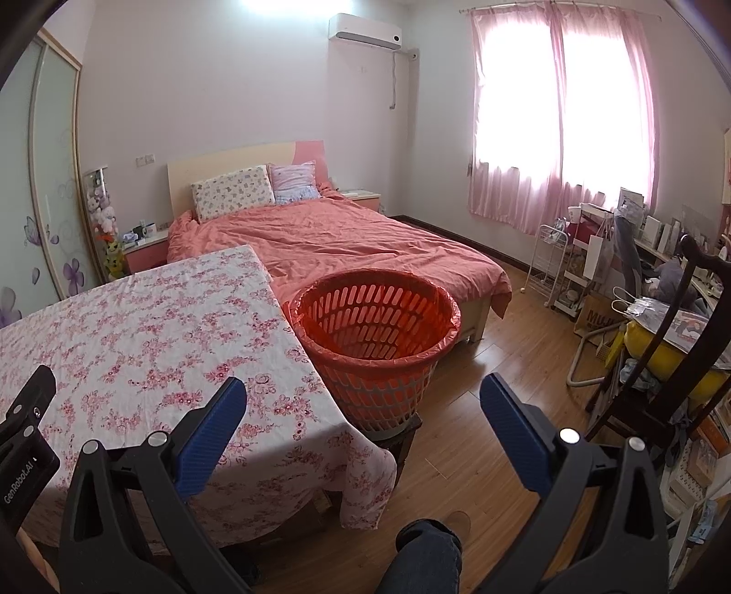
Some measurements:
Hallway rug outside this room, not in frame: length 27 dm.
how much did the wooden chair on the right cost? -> I can't tell the chair's price from the photo.
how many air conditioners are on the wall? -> Just one
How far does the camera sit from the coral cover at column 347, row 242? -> 1.49 m.
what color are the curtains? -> The curtains are pink.
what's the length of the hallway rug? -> The hallway rug is 27 dm long.
